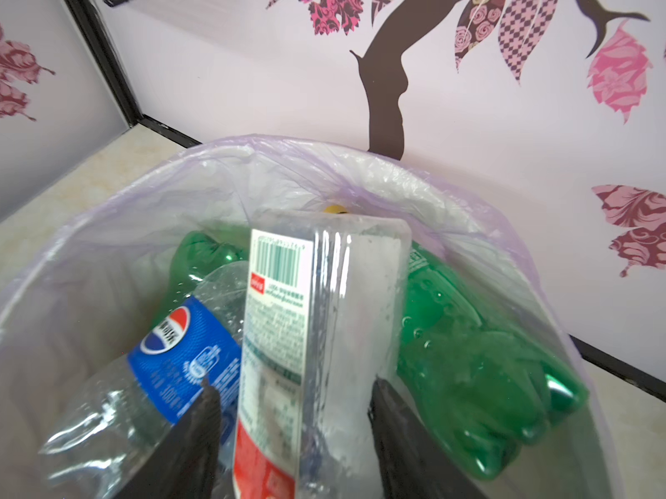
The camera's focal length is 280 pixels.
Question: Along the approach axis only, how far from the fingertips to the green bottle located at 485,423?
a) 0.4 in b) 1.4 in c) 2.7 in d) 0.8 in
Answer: a

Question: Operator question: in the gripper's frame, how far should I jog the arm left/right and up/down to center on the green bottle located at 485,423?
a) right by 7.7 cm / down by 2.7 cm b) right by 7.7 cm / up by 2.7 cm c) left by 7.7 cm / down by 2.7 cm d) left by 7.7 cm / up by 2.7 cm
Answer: a

